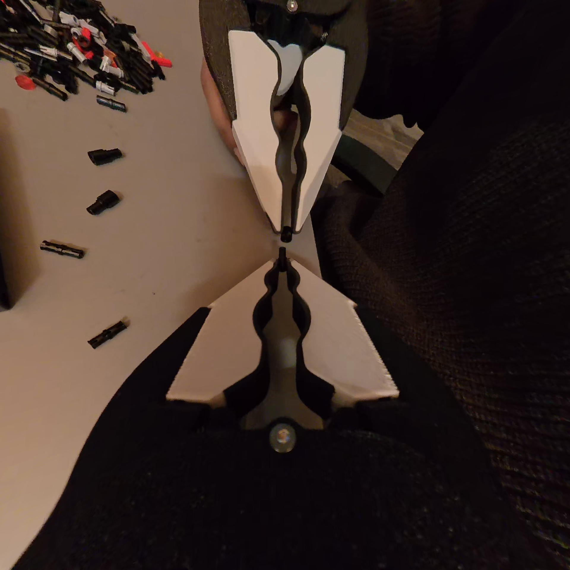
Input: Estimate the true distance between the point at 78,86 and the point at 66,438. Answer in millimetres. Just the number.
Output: 215
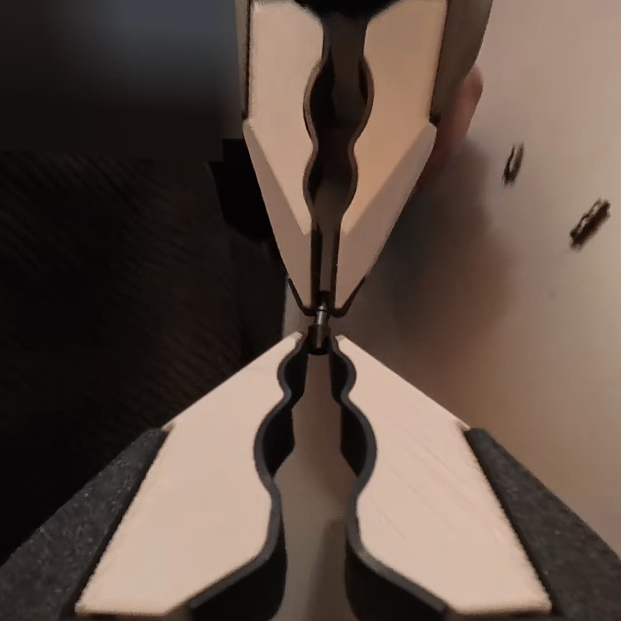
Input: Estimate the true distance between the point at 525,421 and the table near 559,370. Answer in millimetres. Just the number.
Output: 20
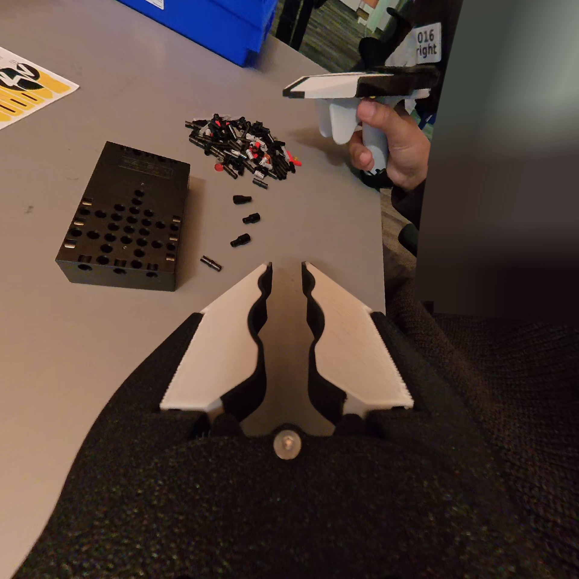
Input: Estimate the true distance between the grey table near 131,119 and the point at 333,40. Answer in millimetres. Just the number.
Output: 4401
